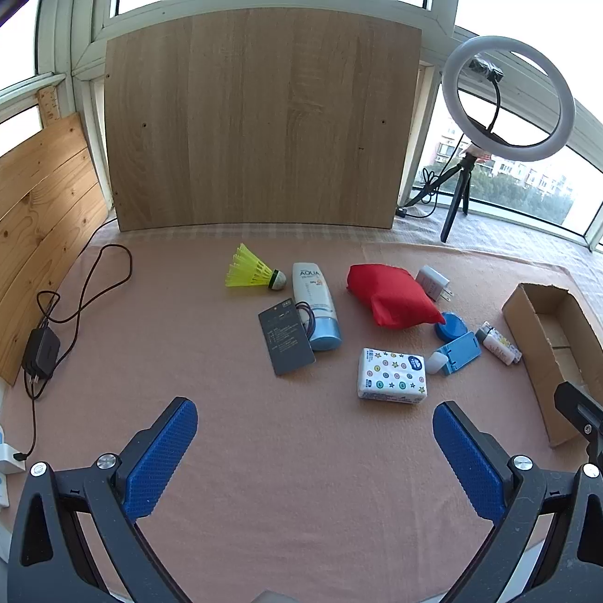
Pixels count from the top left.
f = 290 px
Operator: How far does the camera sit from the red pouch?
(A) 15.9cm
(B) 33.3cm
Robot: (B)
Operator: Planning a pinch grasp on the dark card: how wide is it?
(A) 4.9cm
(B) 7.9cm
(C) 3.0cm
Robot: (A)
